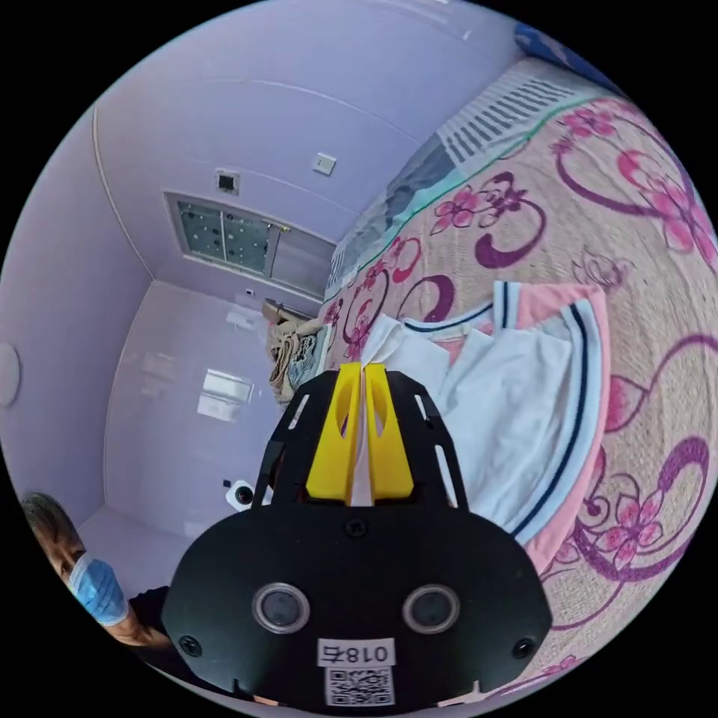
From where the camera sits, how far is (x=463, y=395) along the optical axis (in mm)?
213

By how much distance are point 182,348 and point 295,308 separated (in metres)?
1.707

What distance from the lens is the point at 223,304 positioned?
2.502 metres

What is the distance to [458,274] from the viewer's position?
295mm

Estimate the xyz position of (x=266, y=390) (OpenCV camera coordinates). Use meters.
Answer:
(-1.270, 0.329, 2.693)

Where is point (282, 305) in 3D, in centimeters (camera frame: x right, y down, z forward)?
(-89.7, -70.3, 228.1)

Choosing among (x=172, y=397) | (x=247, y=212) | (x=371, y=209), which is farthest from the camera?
(x=172, y=397)

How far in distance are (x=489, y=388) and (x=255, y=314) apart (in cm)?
298.9

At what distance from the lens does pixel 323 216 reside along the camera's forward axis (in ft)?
3.639

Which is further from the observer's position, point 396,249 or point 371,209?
point 371,209

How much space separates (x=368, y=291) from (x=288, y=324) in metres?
1.866

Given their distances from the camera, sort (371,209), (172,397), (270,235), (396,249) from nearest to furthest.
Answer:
(396,249) < (371,209) < (270,235) < (172,397)

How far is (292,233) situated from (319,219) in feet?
0.902

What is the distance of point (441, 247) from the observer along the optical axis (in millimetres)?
350

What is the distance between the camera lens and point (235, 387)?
8.258ft

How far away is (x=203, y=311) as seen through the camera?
238.4cm

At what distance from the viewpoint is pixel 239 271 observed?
1796 mm

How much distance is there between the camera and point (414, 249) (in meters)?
0.421

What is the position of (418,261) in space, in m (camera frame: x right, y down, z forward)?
(0.123, -0.221, 0.402)

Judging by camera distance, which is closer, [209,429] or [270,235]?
[270,235]

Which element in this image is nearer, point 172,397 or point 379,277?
point 379,277

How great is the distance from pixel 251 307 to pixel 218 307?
539mm

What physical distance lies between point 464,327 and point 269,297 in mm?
2354
